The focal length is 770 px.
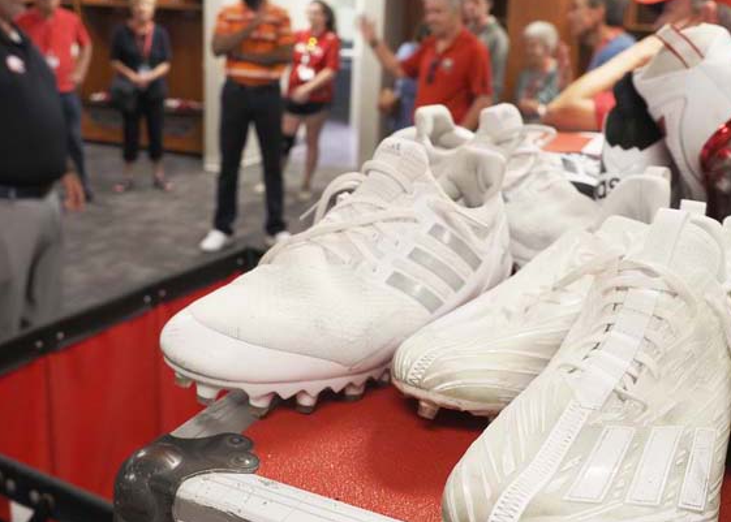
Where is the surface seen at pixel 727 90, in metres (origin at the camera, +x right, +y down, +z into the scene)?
(0.45, -0.21, 0.93)

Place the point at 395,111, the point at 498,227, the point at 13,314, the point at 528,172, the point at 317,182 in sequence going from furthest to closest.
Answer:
1. the point at 317,182
2. the point at 395,111
3. the point at 13,314
4. the point at 528,172
5. the point at 498,227

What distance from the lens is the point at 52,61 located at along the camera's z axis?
5395 millimetres

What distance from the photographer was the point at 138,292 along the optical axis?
1.89m

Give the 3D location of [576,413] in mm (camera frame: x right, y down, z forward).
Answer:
(150, 108, 554)

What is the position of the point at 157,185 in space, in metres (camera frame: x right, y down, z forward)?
(-1.83, -0.67, 6.72)

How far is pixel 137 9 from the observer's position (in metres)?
6.69

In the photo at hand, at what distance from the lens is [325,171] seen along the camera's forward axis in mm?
7862

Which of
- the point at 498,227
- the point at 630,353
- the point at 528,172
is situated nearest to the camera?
the point at 630,353

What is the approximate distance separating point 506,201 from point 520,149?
3.5 inches

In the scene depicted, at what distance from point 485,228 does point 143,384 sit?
138 cm

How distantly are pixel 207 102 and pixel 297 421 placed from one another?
7382 mm

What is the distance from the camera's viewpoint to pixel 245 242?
5126 millimetres

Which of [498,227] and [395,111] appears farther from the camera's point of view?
[395,111]

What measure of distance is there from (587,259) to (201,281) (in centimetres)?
142

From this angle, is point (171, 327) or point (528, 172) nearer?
point (171, 327)

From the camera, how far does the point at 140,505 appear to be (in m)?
0.65

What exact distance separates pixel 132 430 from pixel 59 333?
0.43 metres

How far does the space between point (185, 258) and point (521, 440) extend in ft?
14.3

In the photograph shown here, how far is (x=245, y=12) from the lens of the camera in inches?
188

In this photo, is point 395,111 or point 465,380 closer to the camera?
point 465,380

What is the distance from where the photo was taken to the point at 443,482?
62 centimetres

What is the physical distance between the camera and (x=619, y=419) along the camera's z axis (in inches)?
22.0
